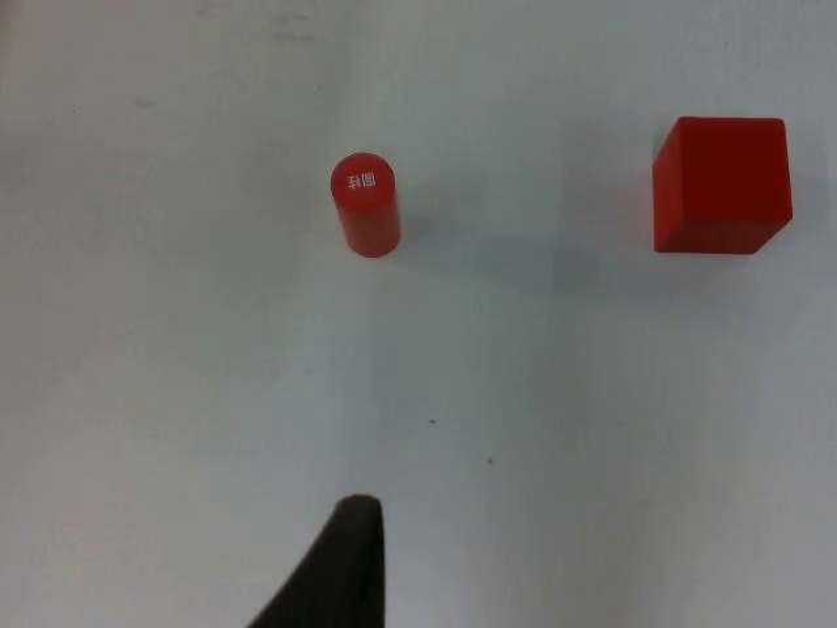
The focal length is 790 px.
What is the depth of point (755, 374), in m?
0.389
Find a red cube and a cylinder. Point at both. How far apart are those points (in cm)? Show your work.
Red cube: pixel (723, 183), depth ≈ 36.3 cm
Cylinder: pixel (368, 206), depth ≈ 35.4 cm
Difference in the image plane ≈ 16.1 cm
Depth difference = 36.3 - 35.4 = 0.9 cm
Total distance = √(difference in the image plane² + depth difference²) = √(16.1² + 0.9²) = 16.1 cm
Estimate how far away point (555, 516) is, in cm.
37.5
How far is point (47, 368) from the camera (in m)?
0.404
